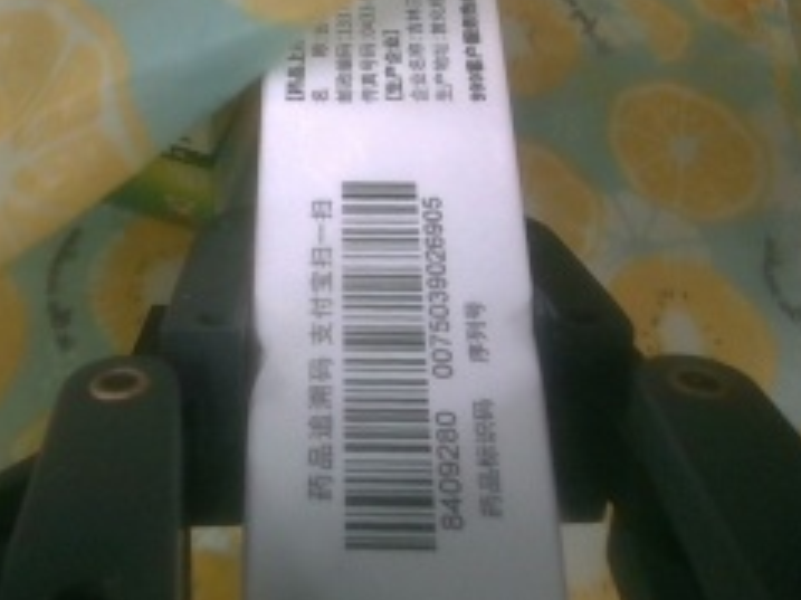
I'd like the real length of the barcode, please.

approx. 3.6 cm

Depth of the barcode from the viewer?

approx. 6.4 cm

